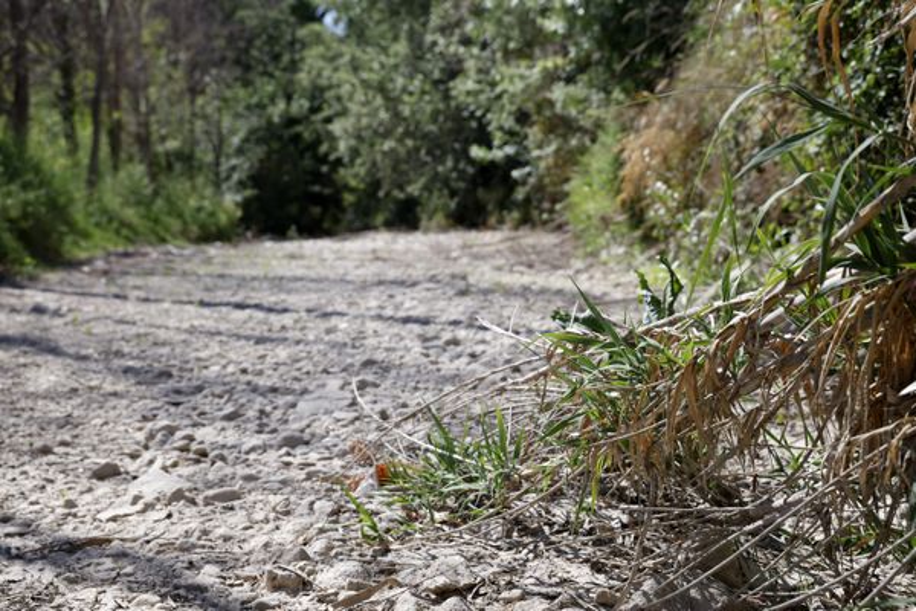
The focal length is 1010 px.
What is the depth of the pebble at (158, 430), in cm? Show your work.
Edge pixels: (142, 437), (177, 425)
Real size: about 13.2 cm
Apparent size = sqrt((177 - 142)^2 + (437 - 425)^2) = 37 px
Distance = focal length * real size / apparent size = 1010 * 13.2 / 37 = 360.3 cm
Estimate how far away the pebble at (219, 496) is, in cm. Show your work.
Edge pixels: (200, 498), (243, 492)
Real size: about 12.1 cm
Apparent size = sqrt((243 - 200)^2 + (498 - 492)^2) = 43 px
Distance = focal length * real size / apparent size = 1010 * 12.1 / 43 = 284.2 cm
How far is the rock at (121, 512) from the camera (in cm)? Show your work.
Edge pixels: (97, 518), (149, 503)
Real size: about 14.8 cm
Apparent size = sqrt((149 - 97)^2 + (518 - 503)^2) = 54 px
Distance = focal length * real size / apparent size = 1010 * 14.8 / 54 = 276.8 cm
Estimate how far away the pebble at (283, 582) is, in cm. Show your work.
Edge pixels: (263, 577), (307, 584)
Real size: about 9.4 cm
Apparent size = sqrt((307 - 263)^2 + (584 - 577)^2) = 45 px
Distance = focal length * real size / apparent size = 1010 * 9.4 / 45 = 211.0 cm
